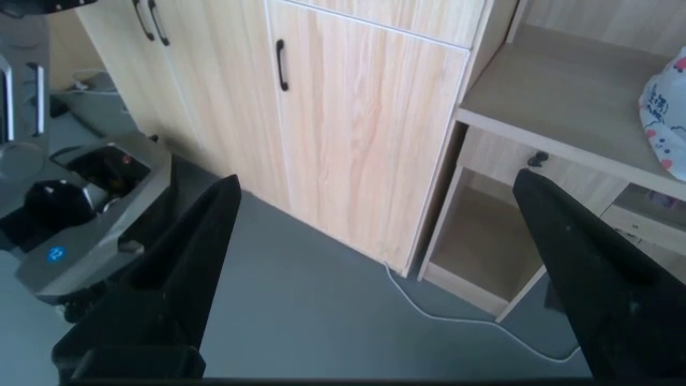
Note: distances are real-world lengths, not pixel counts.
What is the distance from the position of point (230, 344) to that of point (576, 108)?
1.007 meters

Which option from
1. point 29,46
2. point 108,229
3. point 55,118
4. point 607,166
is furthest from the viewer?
point 55,118

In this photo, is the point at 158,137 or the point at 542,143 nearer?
the point at 542,143

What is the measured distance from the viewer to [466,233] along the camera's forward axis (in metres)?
1.088

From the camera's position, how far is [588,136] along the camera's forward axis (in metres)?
0.591

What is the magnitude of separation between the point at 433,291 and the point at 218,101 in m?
0.851

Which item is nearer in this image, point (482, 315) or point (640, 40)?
point (640, 40)

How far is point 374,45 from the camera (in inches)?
24.99

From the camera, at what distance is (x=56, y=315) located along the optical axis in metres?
1.033

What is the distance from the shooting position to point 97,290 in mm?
1028

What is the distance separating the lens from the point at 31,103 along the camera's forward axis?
81.3 centimetres

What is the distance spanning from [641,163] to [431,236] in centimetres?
53.7

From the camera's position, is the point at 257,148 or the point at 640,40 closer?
the point at 640,40

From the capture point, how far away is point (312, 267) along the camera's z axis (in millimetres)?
1132

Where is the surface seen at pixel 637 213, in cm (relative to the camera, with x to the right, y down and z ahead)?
(51.0, 1.8, 60.4)

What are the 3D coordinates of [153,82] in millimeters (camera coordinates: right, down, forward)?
(-602, -386, 1105)

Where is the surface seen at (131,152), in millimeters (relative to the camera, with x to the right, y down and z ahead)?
(-683, -163, 1123)

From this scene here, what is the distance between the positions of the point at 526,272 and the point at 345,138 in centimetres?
59.0

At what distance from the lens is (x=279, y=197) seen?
1.156 metres

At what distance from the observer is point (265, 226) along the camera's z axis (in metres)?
1.226

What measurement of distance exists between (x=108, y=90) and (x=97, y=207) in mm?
941

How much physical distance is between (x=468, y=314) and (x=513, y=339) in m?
0.133

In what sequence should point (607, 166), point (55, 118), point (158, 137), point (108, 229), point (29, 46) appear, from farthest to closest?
point (55, 118) > point (158, 137) > point (108, 229) > point (29, 46) > point (607, 166)
